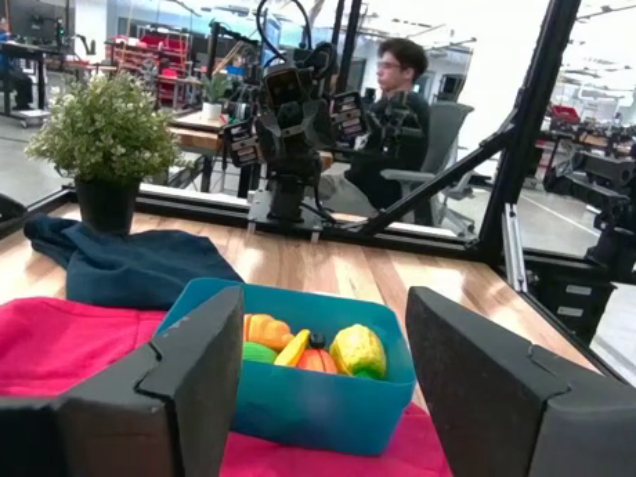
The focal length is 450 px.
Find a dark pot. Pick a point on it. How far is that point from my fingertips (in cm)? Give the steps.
Where the fingertips would meet: pixel (334, 310), depth ≈ 11.0 cm
Dark pot: pixel (107, 198), depth ≈ 60.7 cm
Ahead = object depth - fingertip depth = 60.7 - 11.0 = 49.7 cm
Right of the fingertips ≈ -26.3 cm
Down from the fingertips ≈ -6.5 cm
Distance = sqrt(ahead^2 + right^2 + down^2) = sqrt(49.7^2 + (-26.3)^2 + (-6.5)^2) = 56.6 cm
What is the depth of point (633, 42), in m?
4.58
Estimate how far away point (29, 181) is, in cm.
350.1
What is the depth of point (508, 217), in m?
0.75
